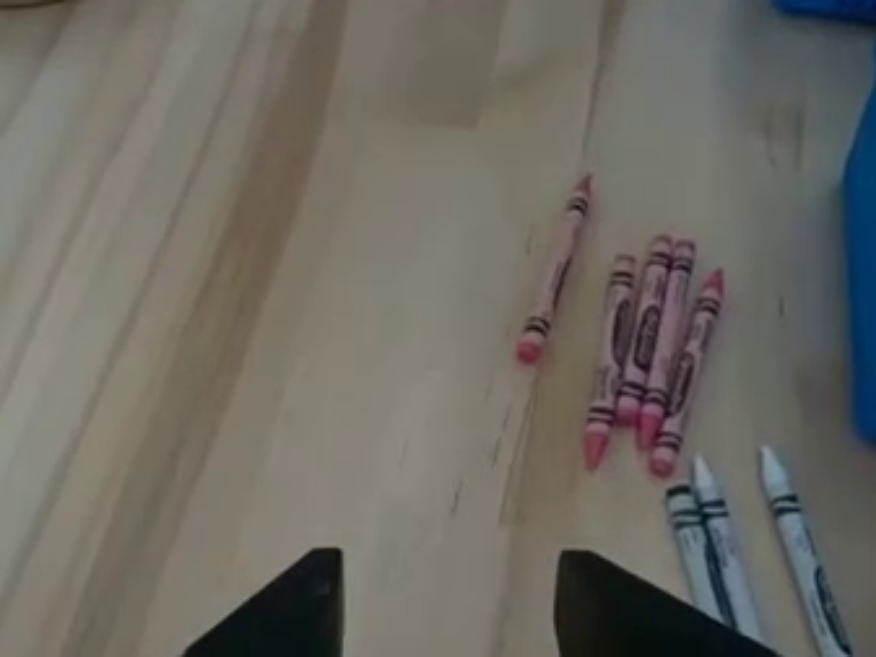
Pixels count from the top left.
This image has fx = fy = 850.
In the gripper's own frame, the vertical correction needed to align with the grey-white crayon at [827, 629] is 0.093 m down.
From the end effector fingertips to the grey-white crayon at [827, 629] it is 0.214 m.
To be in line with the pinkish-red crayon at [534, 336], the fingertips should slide 0.048 m right.
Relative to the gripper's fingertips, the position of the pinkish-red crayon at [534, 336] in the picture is higher.
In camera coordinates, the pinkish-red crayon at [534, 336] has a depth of 0.322 m.
